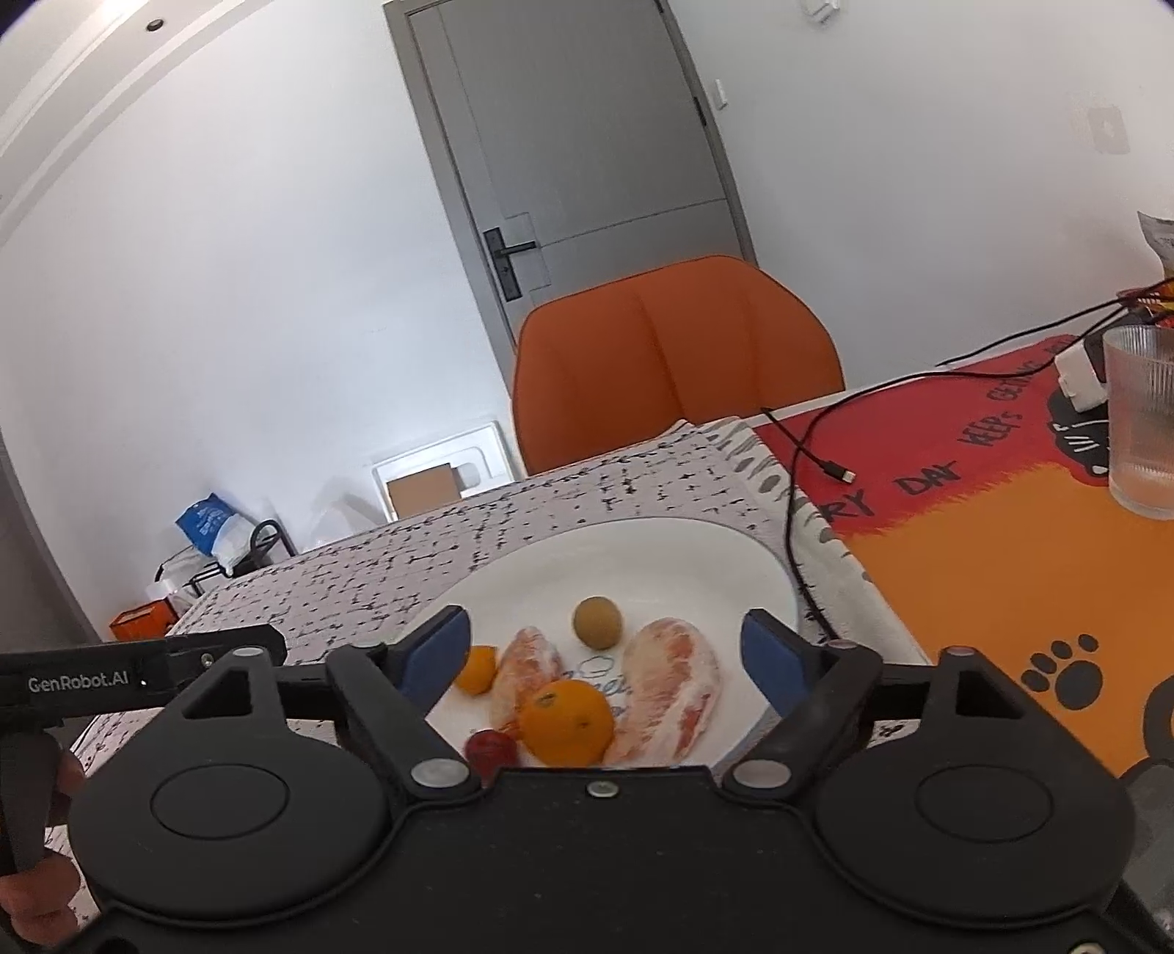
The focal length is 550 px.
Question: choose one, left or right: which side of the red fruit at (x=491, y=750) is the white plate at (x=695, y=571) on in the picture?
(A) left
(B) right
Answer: B

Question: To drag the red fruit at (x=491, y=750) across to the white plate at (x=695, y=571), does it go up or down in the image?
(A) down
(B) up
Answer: B

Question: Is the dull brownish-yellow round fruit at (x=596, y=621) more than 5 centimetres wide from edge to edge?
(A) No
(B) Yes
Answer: A

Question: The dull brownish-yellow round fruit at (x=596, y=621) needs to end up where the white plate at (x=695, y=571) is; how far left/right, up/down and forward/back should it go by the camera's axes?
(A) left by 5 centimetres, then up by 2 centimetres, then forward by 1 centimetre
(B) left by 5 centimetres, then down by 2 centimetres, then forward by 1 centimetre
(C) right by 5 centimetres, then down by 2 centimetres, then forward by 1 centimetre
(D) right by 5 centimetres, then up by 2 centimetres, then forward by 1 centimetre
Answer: D

